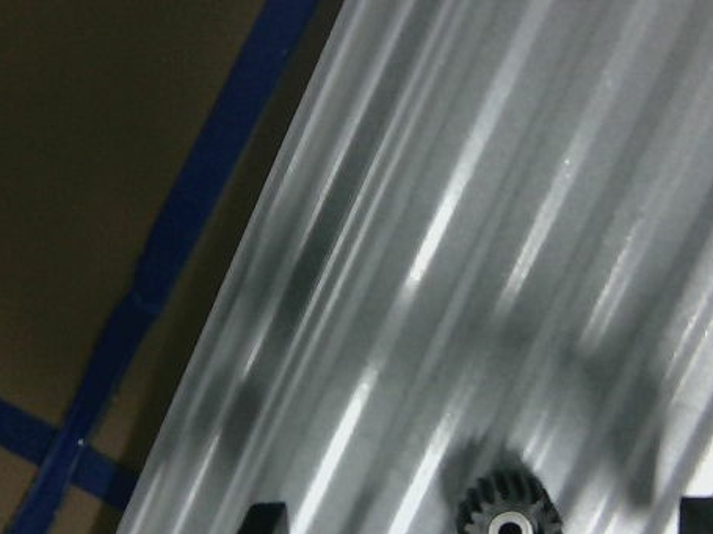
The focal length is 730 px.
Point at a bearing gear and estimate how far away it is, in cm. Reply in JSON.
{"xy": [508, 517], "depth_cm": 14.9}
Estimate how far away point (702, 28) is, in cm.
14.9
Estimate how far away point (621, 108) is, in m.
0.151
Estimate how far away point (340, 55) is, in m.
0.152
